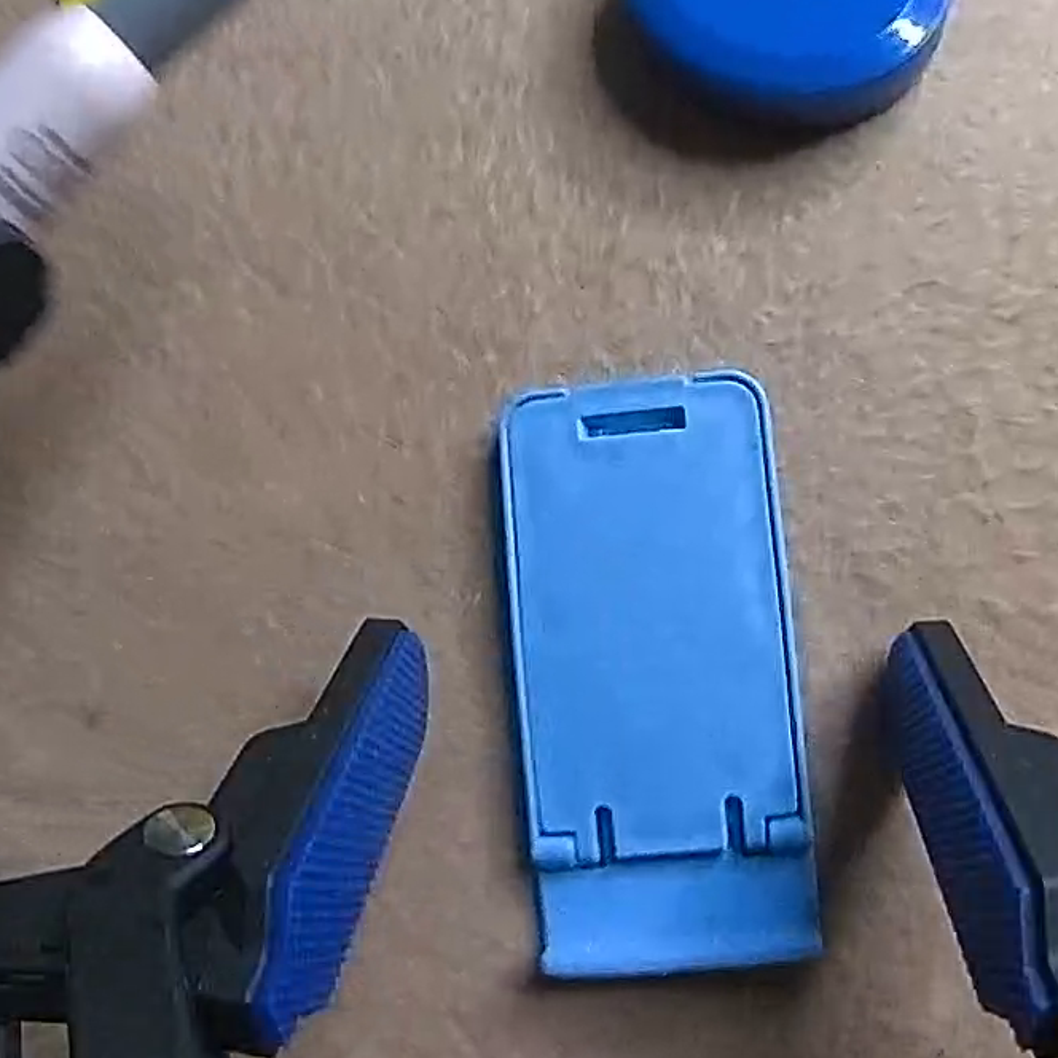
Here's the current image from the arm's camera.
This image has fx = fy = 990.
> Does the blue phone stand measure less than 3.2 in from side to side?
yes
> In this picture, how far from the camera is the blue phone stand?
4.8 in
